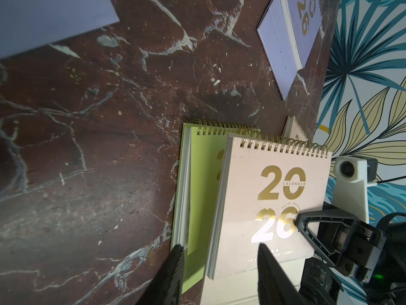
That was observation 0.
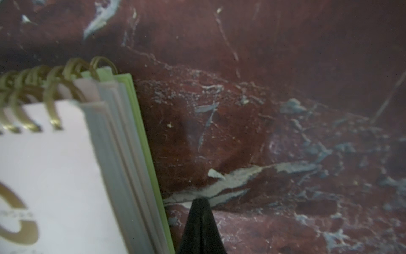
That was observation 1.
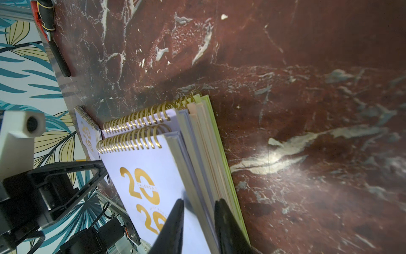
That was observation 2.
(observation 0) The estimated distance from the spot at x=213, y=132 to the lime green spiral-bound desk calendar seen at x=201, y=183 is 57 millimetres.
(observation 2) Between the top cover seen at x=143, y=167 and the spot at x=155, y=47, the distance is 129 millimetres.
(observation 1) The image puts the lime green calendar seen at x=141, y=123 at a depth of 83 millimetres.
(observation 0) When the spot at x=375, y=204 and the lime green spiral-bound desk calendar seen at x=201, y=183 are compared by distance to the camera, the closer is the lime green spiral-bound desk calendar seen at x=201, y=183.
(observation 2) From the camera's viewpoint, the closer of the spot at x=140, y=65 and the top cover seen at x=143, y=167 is the top cover seen at x=143, y=167.
